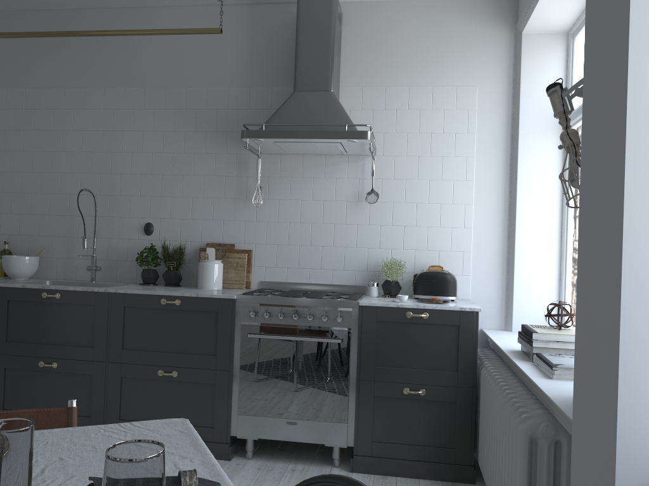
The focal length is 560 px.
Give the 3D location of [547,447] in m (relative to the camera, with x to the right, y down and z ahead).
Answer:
(0.86, 0.79, 2.18)

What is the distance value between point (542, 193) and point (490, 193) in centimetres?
34

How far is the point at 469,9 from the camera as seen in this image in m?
3.96

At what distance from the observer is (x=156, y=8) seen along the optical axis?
4308mm

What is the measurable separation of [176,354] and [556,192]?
272 cm

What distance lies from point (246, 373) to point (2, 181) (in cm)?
262

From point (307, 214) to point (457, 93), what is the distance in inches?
53.8

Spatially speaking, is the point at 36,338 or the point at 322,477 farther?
the point at 36,338

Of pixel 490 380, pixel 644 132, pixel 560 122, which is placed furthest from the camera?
pixel 490 380

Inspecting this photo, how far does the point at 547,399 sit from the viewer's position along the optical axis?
2216 mm

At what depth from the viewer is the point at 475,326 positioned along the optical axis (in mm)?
3321

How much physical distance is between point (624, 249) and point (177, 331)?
113 inches

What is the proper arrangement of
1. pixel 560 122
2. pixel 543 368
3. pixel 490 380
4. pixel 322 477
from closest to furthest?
1. pixel 322 477
2. pixel 560 122
3. pixel 543 368
4. pixel 490 380

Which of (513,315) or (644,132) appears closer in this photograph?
(644,132)

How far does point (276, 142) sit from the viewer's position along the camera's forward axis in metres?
3.68

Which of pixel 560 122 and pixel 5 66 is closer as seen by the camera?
pixel 560 122

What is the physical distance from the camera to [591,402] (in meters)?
1.38

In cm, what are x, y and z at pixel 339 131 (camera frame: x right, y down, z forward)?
(9, -70, 351)

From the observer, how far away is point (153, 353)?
3605mm

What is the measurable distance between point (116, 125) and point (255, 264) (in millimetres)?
1531

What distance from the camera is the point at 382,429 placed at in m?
3.40

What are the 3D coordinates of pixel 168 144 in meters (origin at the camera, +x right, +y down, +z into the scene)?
(-1.19, -0.75, 4.27)

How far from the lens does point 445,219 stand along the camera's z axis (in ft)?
13.0
